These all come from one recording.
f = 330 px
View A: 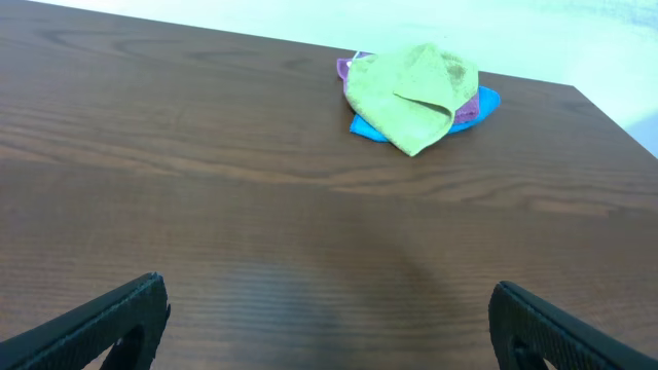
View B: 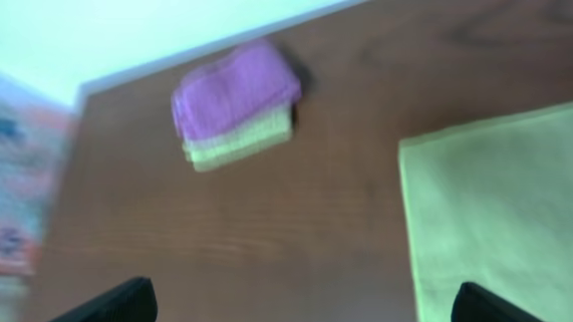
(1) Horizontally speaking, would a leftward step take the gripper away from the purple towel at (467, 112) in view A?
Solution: Yes.
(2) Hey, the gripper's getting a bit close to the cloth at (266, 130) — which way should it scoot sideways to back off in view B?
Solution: Right.
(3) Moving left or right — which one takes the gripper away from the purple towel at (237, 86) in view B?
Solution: Right.
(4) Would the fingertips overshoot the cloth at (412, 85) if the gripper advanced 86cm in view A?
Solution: Yes.
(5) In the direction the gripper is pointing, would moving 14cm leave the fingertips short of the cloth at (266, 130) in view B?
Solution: Yes.
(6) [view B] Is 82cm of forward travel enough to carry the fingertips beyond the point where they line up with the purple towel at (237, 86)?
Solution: Yes.
